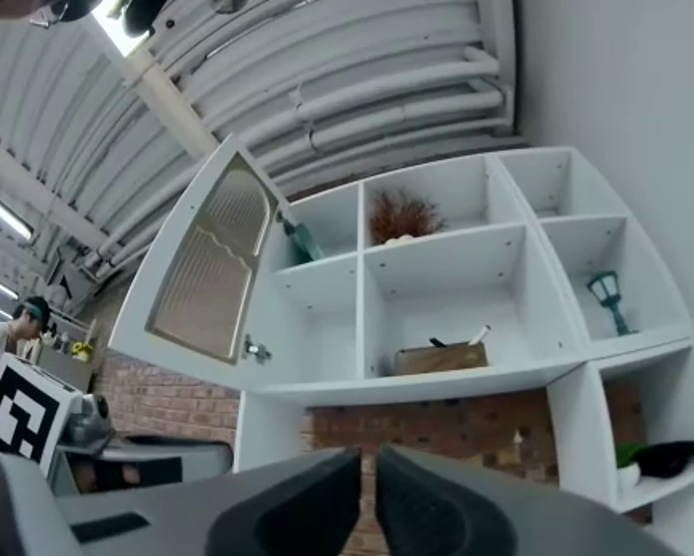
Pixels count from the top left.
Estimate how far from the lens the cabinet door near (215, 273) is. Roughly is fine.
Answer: That's 0.51 meters.
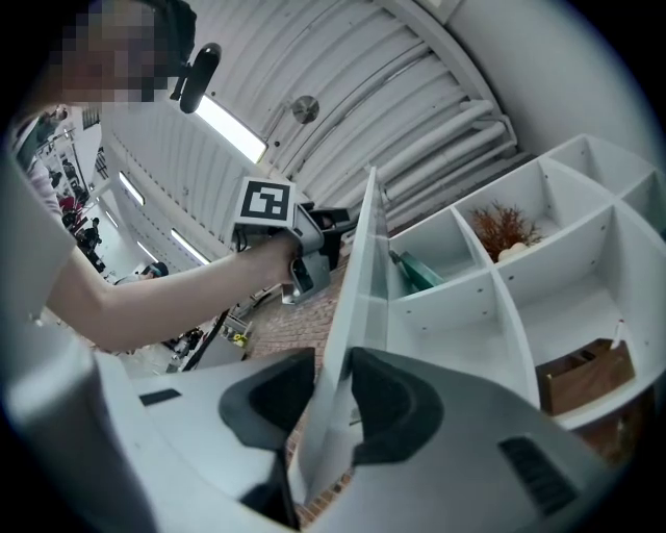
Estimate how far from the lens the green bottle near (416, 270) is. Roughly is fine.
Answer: That's 0.48 meters.
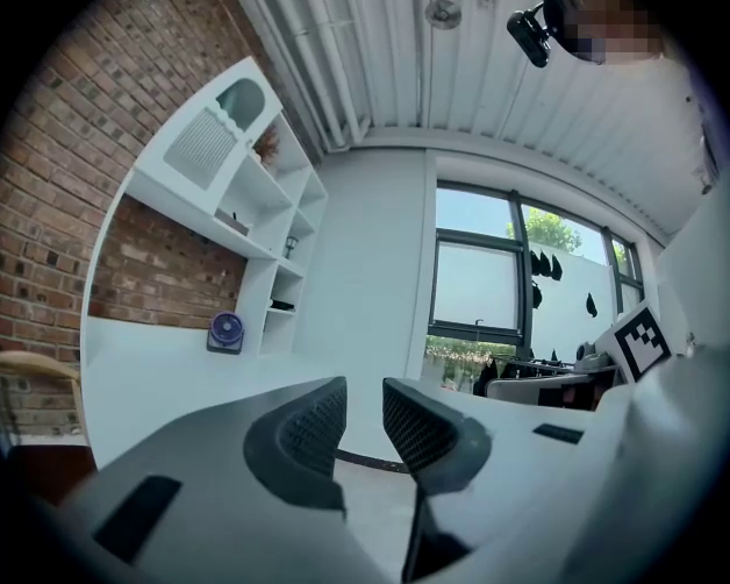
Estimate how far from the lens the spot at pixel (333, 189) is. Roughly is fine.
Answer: That's 1.43 meters.
